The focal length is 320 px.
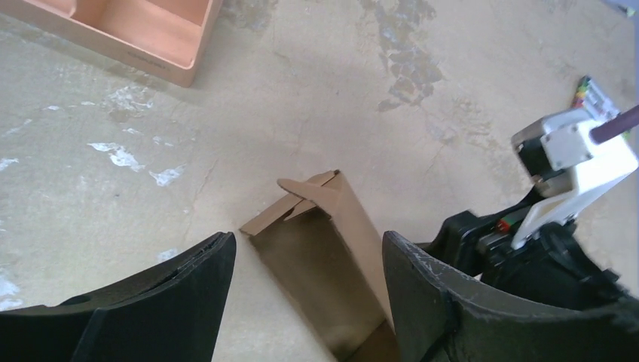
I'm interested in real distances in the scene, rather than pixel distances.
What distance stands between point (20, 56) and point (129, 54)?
7.8 centimetres

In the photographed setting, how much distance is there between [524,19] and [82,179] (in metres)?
0.614

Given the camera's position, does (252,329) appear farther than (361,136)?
No

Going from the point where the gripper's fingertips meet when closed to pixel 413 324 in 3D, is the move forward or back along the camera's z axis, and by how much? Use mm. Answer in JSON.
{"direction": "back", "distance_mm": 48}

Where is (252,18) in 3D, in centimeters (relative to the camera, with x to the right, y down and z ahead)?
(-7.1, -16.5, 32.1)

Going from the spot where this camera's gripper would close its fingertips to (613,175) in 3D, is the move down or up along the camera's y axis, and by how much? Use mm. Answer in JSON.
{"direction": "up", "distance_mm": 29}

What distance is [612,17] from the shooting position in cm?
60.8

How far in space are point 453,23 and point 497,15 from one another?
0.096 m

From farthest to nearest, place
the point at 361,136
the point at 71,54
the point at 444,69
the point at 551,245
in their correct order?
the point at 444,69 > the point at 361,136 > the point at 71,54 > the point at 551,245

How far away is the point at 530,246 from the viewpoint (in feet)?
0.631

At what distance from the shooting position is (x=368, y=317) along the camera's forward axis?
0.347m

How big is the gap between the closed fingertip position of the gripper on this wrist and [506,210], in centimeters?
13.5

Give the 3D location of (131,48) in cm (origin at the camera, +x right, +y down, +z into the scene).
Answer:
(-14.6, -10.2, 24.2)

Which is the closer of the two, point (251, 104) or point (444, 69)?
point (251, 104)

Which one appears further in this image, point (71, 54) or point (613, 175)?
point (71, 54)

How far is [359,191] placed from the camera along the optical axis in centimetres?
35.5

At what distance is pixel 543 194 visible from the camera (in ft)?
0.576

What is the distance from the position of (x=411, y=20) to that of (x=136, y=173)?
35.9 centimetres

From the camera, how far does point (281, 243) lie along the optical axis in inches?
12.40

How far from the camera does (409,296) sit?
0.341 feet

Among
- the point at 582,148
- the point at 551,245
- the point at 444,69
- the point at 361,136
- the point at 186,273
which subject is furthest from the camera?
the point at 444,69

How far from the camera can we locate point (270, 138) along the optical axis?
0.319 metres

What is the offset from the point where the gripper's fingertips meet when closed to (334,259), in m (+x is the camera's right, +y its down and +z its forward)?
(0.018, 0.053, 0.188)

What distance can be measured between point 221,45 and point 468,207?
34.6 cm

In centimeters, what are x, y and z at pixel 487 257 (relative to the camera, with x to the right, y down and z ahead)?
(9.7, 4.3, 19.0)

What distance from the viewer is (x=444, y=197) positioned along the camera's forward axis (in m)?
0.403

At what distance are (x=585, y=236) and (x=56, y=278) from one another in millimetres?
682
